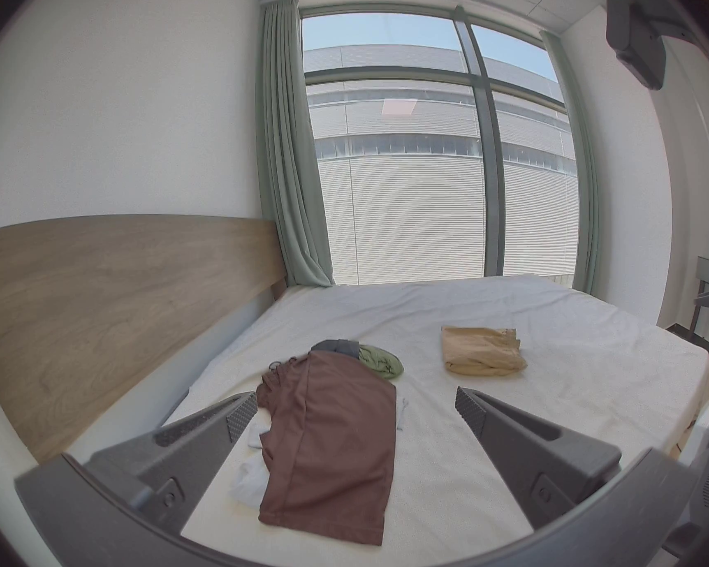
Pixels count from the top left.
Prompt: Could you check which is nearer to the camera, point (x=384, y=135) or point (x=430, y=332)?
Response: point (x=430, y=332)

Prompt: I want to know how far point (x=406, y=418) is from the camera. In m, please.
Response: 0.40

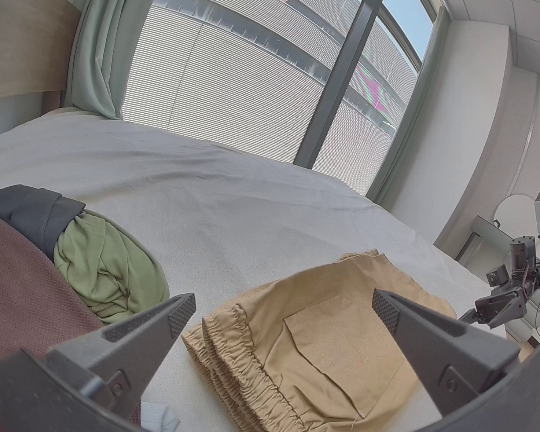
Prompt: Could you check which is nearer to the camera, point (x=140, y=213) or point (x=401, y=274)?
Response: point (x=140, y=213)

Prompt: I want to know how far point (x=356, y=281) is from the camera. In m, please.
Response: 0.30

